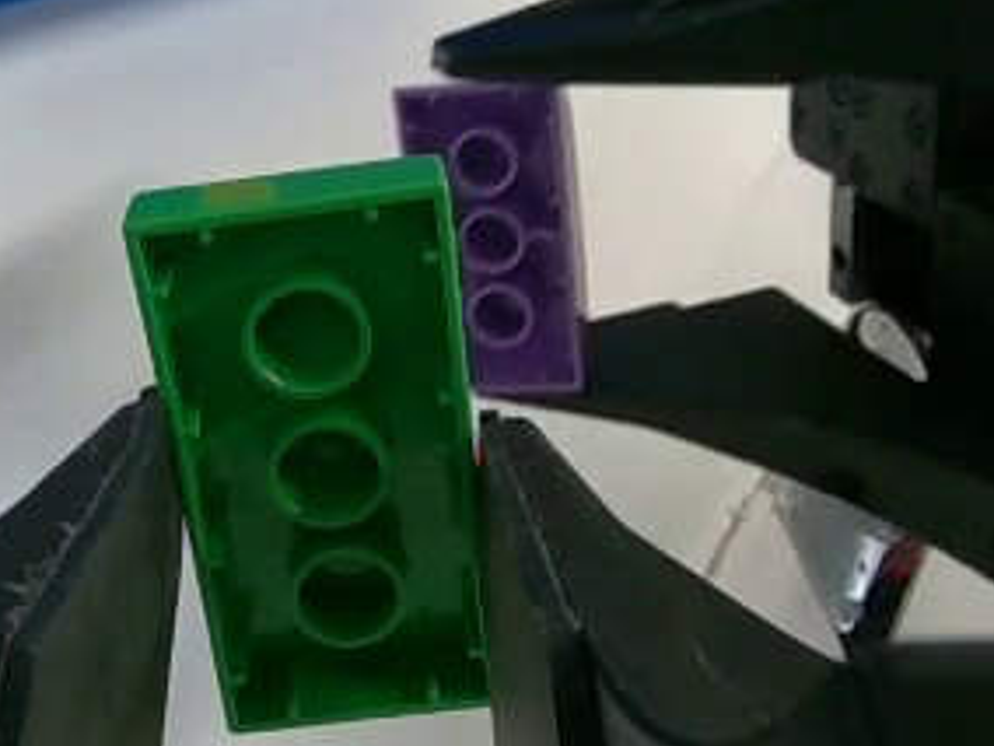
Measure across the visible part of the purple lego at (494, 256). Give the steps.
Actual size ≈ 6.0 cm
Edges: (481, 86), (505, 393)
Apparent size = √((505 - 481)² + (393 - 86)²) = 308 px
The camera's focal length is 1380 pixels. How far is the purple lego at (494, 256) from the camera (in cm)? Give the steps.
Distance = focal length × actual size / apparent size = 1380 × 6.0 / 308 = 26.9 cm
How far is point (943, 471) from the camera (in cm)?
23.7
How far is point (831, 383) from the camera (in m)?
0.266
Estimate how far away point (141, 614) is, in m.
0.120
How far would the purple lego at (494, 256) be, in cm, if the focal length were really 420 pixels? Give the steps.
Distance = focal length × actual size / apparent size = 420 × 6.0 / 308 = 8.2 cm
